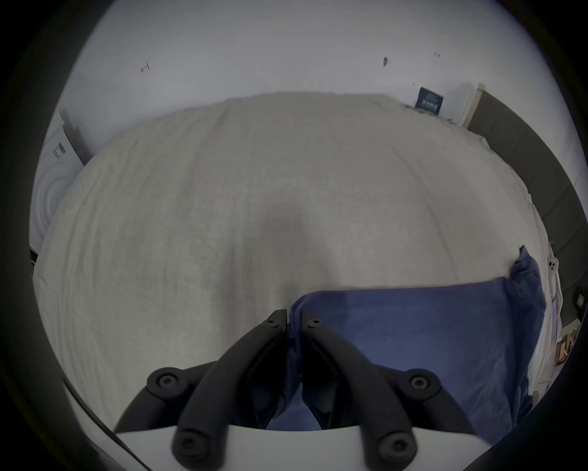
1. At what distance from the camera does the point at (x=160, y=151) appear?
roughly 26.2cm
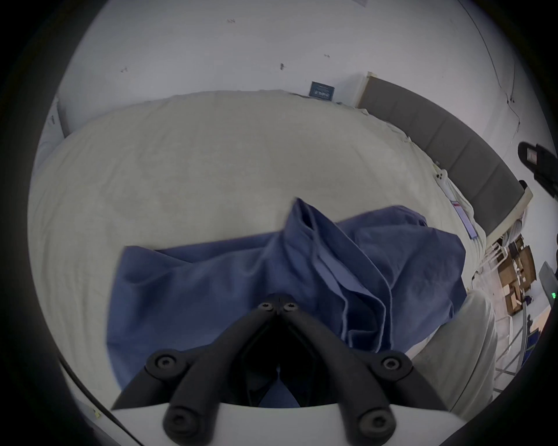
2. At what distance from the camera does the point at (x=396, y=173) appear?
roughly 35.1cm
